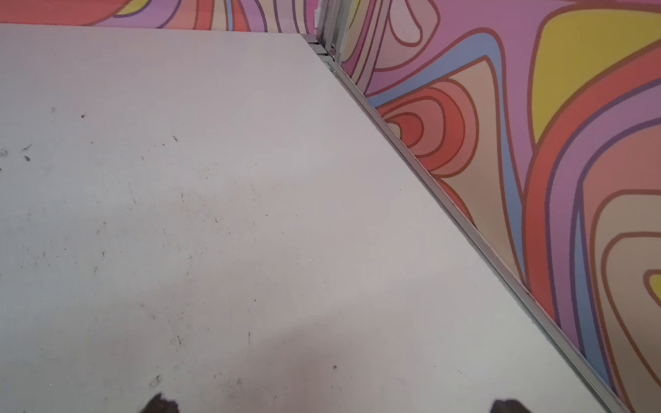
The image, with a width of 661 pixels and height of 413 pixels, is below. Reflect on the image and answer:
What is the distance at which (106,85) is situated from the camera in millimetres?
307

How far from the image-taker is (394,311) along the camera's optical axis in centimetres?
23.1

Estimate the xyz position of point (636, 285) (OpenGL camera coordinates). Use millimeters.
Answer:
(233, -56, -243)

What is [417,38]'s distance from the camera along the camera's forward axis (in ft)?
1.26

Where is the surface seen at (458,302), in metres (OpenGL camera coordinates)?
(0.099, -0.070, -0.252)

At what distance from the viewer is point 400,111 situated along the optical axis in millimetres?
430

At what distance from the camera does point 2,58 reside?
0.30 metres

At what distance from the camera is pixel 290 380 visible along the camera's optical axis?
0.605ft

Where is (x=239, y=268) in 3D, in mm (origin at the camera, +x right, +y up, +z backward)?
(-60, -39, -222)

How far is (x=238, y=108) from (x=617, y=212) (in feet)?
1.09

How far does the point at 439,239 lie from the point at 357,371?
0.456ft

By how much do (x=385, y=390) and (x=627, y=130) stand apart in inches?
9.36

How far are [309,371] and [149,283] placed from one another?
107 millimetres

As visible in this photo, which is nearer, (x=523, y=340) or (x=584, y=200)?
(x=523, y=340)

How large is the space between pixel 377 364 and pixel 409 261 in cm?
8.7

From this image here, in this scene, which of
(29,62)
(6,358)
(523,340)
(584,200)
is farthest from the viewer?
(29,62)

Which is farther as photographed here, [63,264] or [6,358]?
[63,264]

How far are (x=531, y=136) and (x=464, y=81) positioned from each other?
8.7cm

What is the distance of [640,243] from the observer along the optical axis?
236 millimetres

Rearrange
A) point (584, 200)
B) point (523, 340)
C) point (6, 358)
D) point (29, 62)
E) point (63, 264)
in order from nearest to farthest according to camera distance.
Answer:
1. point (6, 358)
2. point (63, 264)
3. point (523, 340)
4. point (584, 200)
5. point (29, 62)

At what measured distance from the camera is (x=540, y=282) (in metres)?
0.31

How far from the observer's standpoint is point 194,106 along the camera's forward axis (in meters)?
0.32

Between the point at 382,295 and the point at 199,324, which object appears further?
the point at 382,295
